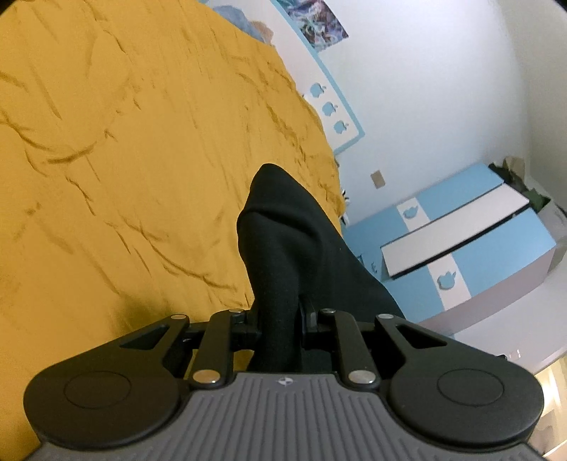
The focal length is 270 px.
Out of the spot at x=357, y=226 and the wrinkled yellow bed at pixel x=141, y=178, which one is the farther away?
The spot at x=357, y=226
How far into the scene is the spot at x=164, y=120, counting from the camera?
16.7 in
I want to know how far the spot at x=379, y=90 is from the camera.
70.9 in
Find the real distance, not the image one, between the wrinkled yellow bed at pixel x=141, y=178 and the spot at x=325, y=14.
77.9 in
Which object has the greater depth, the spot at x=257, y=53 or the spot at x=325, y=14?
The spot at x=325, y=14
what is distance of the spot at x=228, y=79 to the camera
35.4 in
